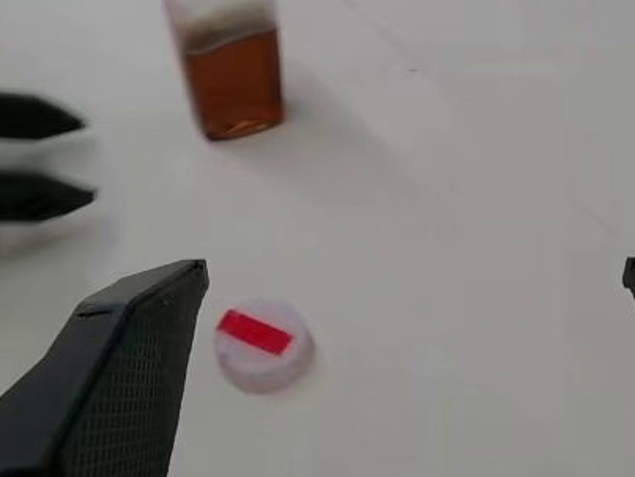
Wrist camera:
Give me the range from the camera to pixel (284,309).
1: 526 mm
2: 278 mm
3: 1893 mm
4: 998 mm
2: 278 mm
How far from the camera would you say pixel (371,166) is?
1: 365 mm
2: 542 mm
1: 365 mm
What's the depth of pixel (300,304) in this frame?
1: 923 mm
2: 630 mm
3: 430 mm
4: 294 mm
4: 294 mm
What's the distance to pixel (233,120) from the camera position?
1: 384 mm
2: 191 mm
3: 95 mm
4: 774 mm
1: 384 mm
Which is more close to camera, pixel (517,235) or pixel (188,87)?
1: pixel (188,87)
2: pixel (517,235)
2: pixel (517,235)
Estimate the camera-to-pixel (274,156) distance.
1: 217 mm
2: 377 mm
2: 377 mm
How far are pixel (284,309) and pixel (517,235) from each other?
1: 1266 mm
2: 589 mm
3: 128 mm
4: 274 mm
3: 128 mm
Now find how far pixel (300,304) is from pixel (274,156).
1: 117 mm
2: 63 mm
1: 117 mm
